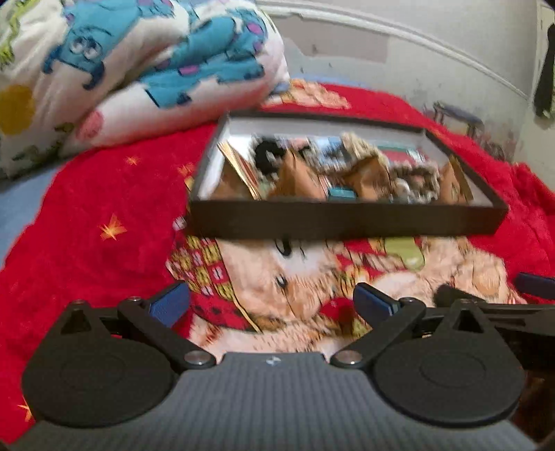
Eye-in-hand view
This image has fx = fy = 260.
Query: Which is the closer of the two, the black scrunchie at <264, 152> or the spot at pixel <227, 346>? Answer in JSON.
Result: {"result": "spot at pixel <227, 346>"}
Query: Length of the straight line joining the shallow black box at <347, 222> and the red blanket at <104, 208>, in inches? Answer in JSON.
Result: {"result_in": 9.0}
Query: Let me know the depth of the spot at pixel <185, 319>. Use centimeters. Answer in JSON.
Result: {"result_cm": 15.6}
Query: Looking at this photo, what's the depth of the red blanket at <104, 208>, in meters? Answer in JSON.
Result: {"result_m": 0.218}
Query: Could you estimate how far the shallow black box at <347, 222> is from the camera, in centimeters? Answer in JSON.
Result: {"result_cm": 20.2}
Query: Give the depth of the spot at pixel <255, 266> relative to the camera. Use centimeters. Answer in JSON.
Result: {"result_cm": 19.0}
